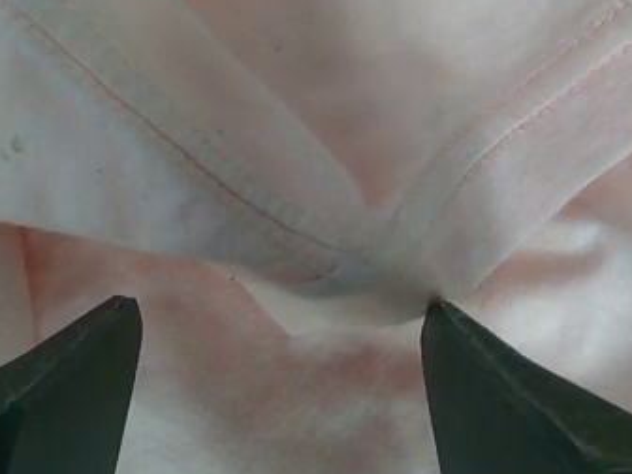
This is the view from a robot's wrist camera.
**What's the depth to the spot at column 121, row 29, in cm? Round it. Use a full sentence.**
The spot at column 121, row 29 appears at a camera distance of 14 cm.

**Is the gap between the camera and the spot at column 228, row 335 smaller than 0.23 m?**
yep

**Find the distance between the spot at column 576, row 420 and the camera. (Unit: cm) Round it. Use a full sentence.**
Seen from the camera, the spot at column 576, row 420 lies at a depth of 9 cm.

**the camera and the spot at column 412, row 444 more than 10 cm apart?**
yep

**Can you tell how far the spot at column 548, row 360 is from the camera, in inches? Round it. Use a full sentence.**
From the lens, the spot at column 548, row 360 is about 6 in away.

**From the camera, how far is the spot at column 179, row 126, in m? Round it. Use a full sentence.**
The camera is separated from the spot at column 179, row 126 by 0.14 m.

